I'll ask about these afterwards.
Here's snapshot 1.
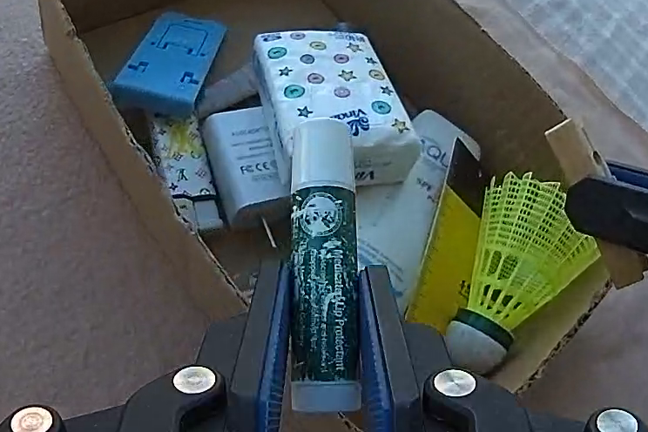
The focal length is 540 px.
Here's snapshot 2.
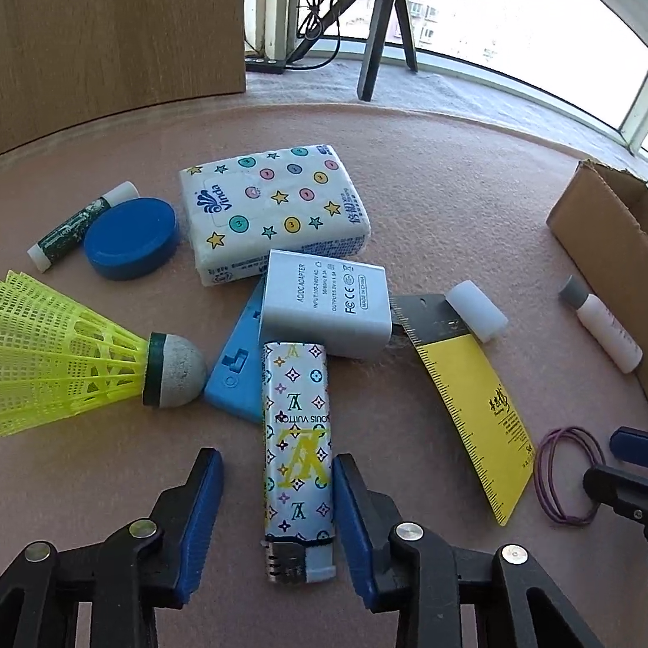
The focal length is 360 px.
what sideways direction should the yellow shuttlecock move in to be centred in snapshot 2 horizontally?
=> right
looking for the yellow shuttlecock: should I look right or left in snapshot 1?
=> right
